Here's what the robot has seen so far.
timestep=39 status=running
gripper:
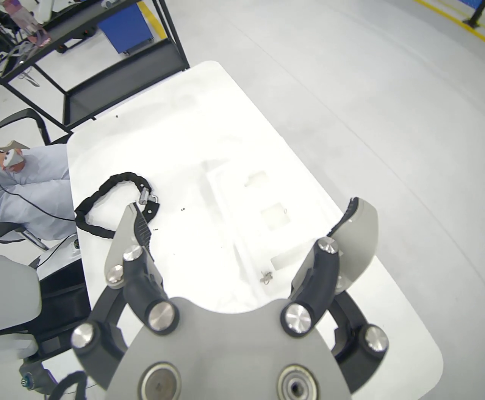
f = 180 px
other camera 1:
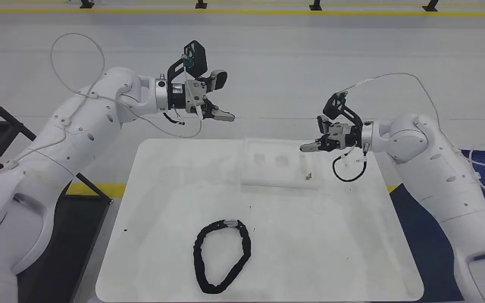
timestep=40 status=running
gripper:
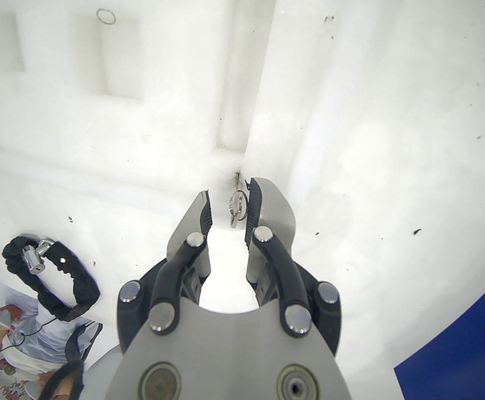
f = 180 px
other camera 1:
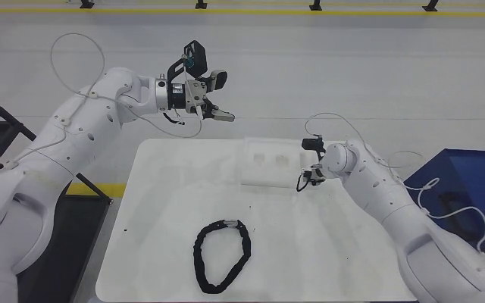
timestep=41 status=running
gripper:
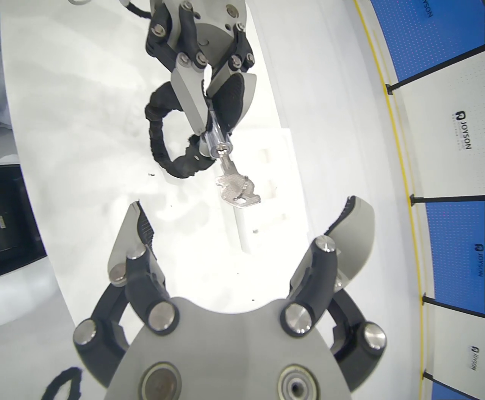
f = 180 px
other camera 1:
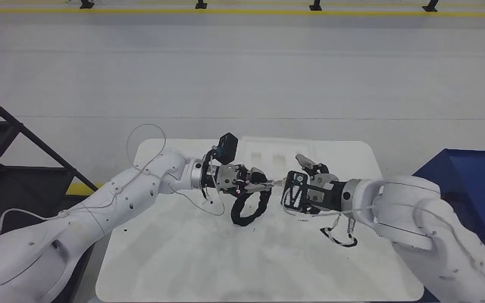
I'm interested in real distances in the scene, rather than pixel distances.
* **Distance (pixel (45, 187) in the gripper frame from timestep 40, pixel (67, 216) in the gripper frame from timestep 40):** 4.5cm.
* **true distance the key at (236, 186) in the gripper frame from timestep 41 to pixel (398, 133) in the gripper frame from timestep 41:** 289.8cm.
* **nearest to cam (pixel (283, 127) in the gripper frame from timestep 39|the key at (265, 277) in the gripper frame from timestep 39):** The key at (265, 277) in the gripper frame from timestep 39.
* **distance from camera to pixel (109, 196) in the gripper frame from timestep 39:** 49.0cm.
